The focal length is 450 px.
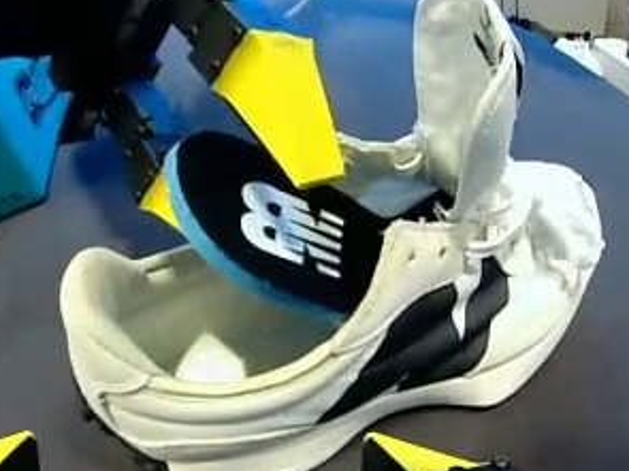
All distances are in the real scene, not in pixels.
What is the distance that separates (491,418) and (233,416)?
137mm

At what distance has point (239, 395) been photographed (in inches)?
5.35

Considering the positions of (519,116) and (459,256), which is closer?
(459,256)

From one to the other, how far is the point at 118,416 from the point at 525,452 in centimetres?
18.7

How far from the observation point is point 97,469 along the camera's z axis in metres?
0.189

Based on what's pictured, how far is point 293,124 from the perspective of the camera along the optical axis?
0.366 feet

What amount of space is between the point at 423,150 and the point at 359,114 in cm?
22.9

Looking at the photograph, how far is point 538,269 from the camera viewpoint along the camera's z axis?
0.197 metres

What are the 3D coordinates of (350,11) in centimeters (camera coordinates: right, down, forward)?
(7.2, -33.9, 63.2)

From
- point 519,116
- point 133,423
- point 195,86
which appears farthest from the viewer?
point 195,86

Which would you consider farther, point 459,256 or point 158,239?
point 158,239

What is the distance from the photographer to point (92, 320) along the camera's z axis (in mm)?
125

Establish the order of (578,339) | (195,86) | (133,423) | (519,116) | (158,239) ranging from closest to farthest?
(133,423) < (578,339) < (158,239) < (519,116) < (195,86)

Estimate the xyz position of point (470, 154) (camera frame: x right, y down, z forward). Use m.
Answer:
(0.049, -0.025, 0.132)

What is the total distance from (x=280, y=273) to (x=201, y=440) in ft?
0.221

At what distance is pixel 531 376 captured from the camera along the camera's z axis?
0.215 m

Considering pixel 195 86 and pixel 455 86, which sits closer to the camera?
pixel 455 86

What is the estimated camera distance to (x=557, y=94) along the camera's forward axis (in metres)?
0.418

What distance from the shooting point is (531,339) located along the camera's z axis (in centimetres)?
19.4

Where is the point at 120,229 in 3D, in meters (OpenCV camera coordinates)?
(-0.147, -0.006, 0.323)

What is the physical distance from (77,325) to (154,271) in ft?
0.142

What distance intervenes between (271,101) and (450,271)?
0.091m

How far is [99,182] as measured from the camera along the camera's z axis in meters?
0.373
